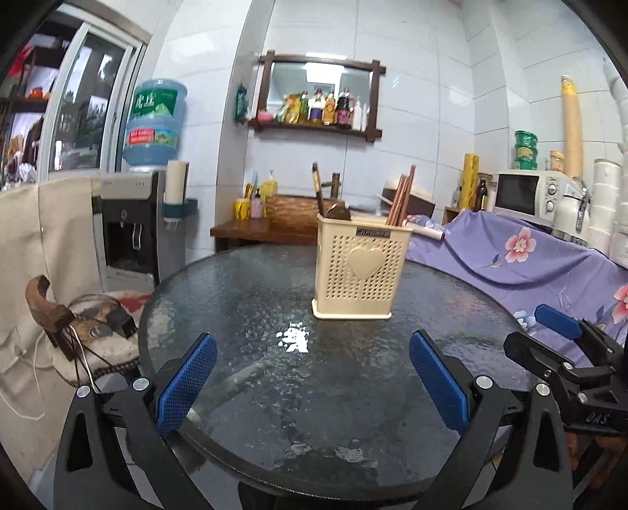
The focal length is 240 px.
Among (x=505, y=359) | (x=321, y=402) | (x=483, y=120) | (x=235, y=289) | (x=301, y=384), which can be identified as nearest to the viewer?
(x=321, y=402)

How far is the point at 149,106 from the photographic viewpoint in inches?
25.06

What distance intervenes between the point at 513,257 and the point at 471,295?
44.3cm

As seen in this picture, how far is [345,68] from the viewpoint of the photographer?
3.703 ft

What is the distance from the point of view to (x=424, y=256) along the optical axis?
94.9cm

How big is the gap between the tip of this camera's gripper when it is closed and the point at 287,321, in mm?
245

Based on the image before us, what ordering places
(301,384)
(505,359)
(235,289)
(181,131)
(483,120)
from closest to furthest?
(301,384), (505,359), (235,289), (181,131), (483,120)

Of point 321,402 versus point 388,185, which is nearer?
point 321,402

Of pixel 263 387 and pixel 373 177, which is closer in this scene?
pixel 263 387

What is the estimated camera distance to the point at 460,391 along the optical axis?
63 millimetres

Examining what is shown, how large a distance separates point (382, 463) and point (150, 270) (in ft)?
3.303

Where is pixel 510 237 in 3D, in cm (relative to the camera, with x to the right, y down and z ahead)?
(84.4, -11.5, 77.3)

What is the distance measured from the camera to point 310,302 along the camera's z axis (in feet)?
1.426

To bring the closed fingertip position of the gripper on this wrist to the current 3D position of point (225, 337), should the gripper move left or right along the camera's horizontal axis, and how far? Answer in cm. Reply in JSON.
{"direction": "left", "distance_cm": 12.0}

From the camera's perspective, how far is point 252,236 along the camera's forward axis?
3.263ft

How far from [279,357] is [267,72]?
5.134ft

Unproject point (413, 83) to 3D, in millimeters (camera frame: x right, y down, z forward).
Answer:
(643, -1170, 1139)

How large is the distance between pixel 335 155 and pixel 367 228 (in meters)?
1.147

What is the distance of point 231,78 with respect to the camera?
83.5 cm

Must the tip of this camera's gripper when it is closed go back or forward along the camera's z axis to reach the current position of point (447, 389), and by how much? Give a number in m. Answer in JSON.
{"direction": "back", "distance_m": 0.061}

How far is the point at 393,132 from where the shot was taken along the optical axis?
49.62 inches

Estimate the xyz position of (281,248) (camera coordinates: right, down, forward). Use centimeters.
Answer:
(-10.3, -4.8, 76.2)

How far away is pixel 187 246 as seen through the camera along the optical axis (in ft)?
3.512

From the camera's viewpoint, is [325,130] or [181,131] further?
[325,130]

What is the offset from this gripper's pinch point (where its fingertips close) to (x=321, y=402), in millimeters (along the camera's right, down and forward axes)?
(8, 106, 87)

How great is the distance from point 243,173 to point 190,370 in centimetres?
142.6

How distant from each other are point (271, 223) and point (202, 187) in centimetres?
37.1
